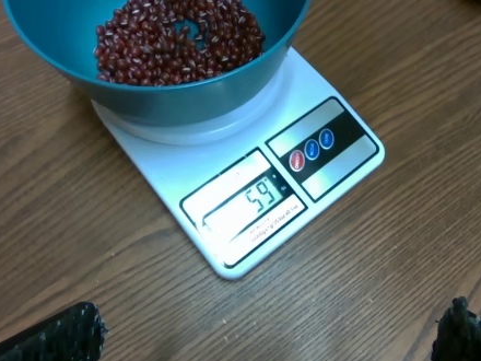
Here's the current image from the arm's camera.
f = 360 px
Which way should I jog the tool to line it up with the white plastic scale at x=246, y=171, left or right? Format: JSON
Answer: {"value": "left"}
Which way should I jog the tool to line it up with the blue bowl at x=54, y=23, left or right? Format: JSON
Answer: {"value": "left"}
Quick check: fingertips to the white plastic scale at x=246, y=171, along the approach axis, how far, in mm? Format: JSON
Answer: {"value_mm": 155}
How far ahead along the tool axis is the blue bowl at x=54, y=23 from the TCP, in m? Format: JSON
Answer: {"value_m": 0.163}
